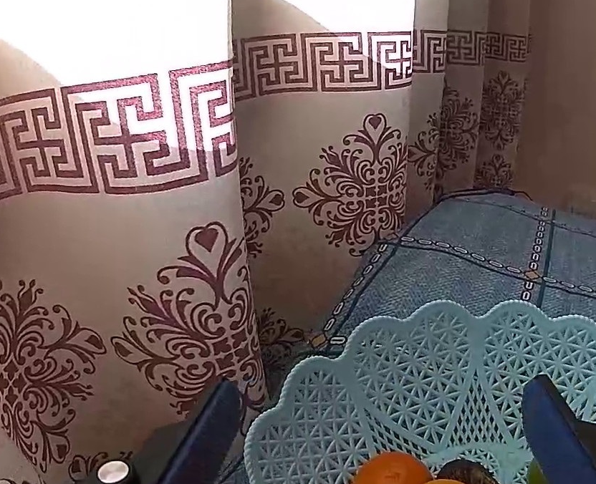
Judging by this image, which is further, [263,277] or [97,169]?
[263,277]

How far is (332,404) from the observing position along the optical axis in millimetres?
197

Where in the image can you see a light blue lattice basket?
(453,343)

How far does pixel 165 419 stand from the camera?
0.257 meters

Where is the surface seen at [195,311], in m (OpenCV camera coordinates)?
(-0.052, 0.034, 0.213)

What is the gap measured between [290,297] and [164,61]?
308 millimetres

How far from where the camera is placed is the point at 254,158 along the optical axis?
0.367 m

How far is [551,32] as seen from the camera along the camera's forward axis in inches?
34.69

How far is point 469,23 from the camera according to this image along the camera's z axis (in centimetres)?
50.5

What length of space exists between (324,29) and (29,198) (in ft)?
0.807

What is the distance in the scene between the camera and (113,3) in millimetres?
149

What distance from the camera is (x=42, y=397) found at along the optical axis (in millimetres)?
234

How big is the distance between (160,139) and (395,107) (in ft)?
0.793

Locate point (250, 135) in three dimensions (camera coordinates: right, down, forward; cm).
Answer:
(-4.1, -8.7, 35.5)

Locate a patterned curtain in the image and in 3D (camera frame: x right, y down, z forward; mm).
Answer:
(59, 263), at (-126, 9, 208)

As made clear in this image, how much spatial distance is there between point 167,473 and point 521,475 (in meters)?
0.187

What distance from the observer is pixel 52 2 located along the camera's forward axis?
0.484 ft

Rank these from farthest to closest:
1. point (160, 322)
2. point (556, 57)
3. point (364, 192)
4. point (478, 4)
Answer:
point (556, 57)
point (478, 4)
point (364, 192)
point (160, 322)

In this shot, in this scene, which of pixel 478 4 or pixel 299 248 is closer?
pixel 299 248

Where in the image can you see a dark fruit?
(479, 482)
